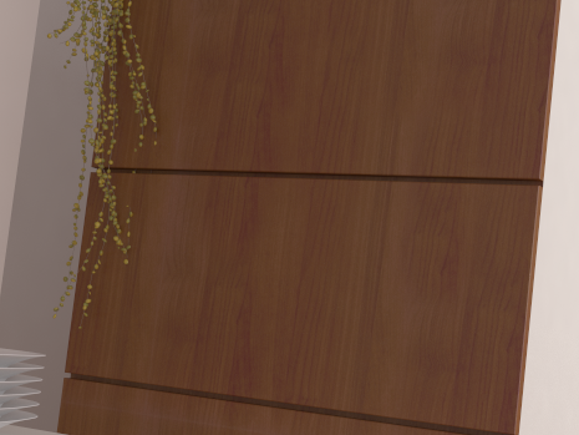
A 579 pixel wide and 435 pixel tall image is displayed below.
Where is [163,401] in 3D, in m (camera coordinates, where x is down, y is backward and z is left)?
(0.33, -2.00, 0.23)

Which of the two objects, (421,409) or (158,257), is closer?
(421,409)

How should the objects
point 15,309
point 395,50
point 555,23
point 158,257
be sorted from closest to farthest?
1. point 555,23
2. point 395,50
3. point 158,257
4. point 15,309

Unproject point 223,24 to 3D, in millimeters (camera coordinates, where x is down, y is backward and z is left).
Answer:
(-357, -2070, 121)

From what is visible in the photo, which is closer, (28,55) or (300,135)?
(300,135)

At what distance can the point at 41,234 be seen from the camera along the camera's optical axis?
4747mm

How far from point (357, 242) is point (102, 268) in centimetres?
54

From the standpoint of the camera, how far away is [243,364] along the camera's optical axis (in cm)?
193

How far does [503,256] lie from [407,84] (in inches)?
13.5

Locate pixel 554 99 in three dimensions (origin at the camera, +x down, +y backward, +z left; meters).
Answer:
(-0.19, -1.77, -0.43)

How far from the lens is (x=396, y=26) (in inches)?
74.4

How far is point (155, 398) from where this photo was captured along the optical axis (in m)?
2.01

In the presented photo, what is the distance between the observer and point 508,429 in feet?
5.52

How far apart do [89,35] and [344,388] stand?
3.46m

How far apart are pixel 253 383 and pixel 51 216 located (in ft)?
10.00

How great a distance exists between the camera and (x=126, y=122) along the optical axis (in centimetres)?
215

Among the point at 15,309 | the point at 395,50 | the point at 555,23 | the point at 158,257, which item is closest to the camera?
the point at 555,23

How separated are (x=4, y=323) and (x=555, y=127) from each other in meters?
3.27

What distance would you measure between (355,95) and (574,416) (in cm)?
70

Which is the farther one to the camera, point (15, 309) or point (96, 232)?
point (15, 309)

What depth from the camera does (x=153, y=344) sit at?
2.03 meters

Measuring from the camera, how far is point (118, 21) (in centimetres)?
212

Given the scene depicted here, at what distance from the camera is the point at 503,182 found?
177 centimetres
